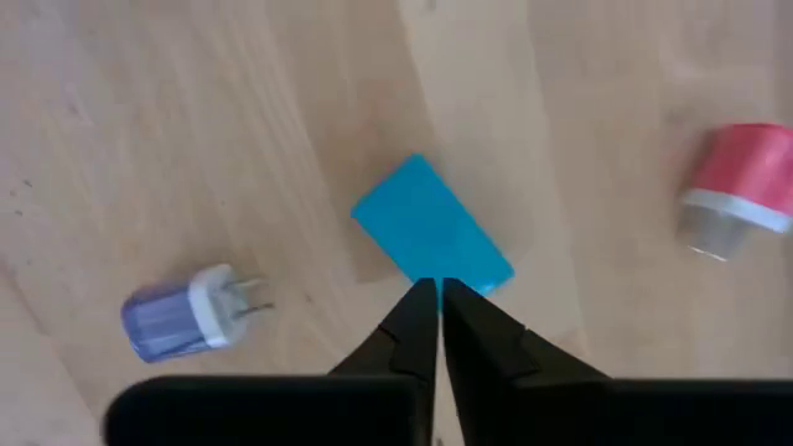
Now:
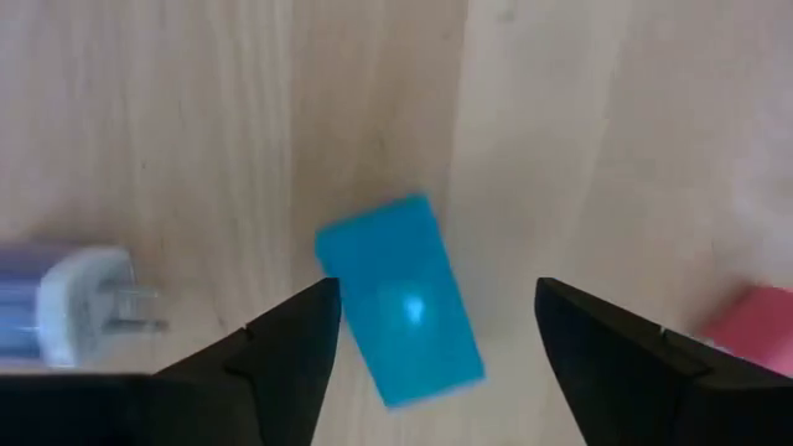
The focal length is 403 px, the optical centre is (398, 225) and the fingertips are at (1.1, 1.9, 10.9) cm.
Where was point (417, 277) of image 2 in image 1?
[432, 211]
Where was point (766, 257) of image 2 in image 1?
[719, 102]
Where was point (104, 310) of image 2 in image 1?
[229, 305]
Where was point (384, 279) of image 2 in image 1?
[412, 224]
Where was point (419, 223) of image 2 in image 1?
[422, 175]
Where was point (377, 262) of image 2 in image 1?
[400, 209]
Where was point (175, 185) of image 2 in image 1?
[246, 208]
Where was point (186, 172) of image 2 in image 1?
[250, 196]
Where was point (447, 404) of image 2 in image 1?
[494, 298]
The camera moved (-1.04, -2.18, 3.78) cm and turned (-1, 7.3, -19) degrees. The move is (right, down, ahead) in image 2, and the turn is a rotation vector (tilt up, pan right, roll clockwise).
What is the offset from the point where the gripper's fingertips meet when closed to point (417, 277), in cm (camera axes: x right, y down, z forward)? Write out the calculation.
In image 1: (432, 211)
Lens distortion: small
Without the rotation = (432, 211) rotated by (1, -7.3, 19) degrees = (385, 208)
Parallax in y = 208 - 277 = -69 px
Pixels from centre = 208 - 225 = -17 px
Depth = (focal length * move down - pixels from centre * move ahead) / parallax = (403 * (-2.18) - (-17) * 3.78) / (-69) = (-878.54 - (-64.26)) / (-69) = -814.28 / (-69) = 11.8 cm
Right of the camera = (x - centre x) * depth / focal length = (417 - 398) * 11.8 / 403 = 0.6 cm
Down from the camera = (y - centre y) * depth / focal length = (277 - 225) * 11.8 / 403 = 1.5 cm
From the fingertips = (right, down, depth) - fingertips = (0.6, 1.5, 11.8) - (1.1, 1.9, 10.9) = (-0.5, -0.4, 0.9) cm
Between the fingers? maybe
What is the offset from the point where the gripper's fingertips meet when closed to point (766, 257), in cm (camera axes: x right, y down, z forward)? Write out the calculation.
In image 1: (719, 102)
Lens distortion: small
Without the rotation = (719, 102) rotated by (1, -7.3, 19) degrees = (665, 200)
Parallax in x = 665 - 766 = -101 px
Pixels from centre = 665 - 398 = 267 px
Depth = (focal length * move right - pixels from centre * move ahead) / parallax = (403 * (-1.04) - 267 * 3.78) / (-101) = (-419.12 - 1009.26) / (-101) = -1428.38 / (-101) = 14.1 cm
Right of the camera = (x - centre x) * depth / focal length = (766 - 398) * 14.1 / 403 = 12.9 cm
Down from the camera = (y - centre y) * depth / focal length = (257 - 225) * 14.1 / 403 = 1.1 cm
From the fingertips = (right, down, depth) - fingertips = (12.9, 1.1, 14.1) - (1.1, 1.9, 10.9) = (11.8, -0.8, 3.2) cm
Between the fingers? no
